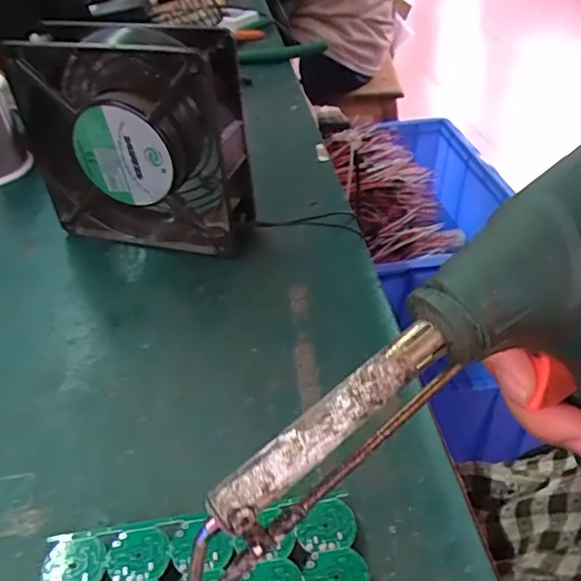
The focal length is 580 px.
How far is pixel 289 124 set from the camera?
489mm

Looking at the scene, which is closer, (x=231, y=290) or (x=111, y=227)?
(x=231, y=290)

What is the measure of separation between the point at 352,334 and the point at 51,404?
146 millimetres

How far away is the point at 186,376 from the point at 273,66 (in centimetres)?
42.9

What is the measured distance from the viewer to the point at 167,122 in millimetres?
299

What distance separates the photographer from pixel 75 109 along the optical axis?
31.0 cm

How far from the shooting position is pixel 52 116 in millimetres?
322

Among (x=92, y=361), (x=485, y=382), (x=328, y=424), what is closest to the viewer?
(x=328, y=424)

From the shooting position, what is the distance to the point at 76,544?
203 mm

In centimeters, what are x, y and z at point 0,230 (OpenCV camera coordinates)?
(-19.4, -4.0, 38.2)

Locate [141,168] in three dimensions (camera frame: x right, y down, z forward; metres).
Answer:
(-0.083, -0.068, 0.320)

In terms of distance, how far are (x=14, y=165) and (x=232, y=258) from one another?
8.92 inches

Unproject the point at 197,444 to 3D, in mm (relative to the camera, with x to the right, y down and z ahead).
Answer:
(-39, 65, 244)

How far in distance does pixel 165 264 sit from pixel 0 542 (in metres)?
0.173

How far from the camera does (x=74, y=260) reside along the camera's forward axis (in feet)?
1.143

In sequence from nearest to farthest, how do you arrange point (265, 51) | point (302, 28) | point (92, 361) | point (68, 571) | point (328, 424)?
point (328, 424), point (68, 571), point (92, 361), point (265, 51), point (302, 28)

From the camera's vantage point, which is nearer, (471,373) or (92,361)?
(92,361)

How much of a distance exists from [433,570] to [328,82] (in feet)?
4.035

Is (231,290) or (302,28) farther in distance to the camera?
(302,28)

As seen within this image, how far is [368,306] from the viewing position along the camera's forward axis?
306mm

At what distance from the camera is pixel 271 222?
343mm

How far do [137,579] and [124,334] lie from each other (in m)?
0.135

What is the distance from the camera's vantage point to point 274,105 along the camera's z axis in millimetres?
515
